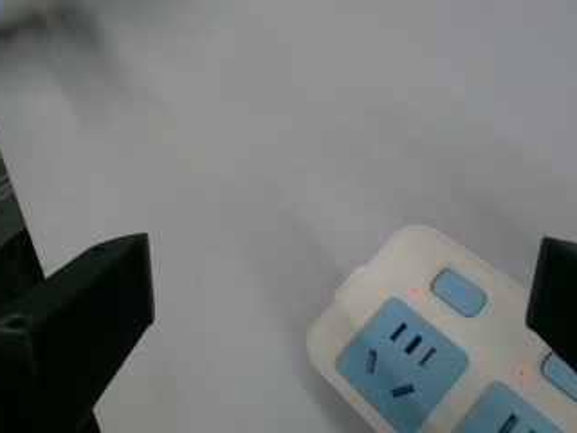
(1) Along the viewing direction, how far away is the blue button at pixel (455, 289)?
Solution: roughly 14.2 centimeters
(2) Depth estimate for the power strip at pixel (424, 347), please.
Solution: roughly 13.6 centimeters
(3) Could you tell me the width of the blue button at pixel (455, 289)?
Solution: roughly 1.1 centimeters
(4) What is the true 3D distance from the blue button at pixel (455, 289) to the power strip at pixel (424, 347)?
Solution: roughly 2.4 centimeters
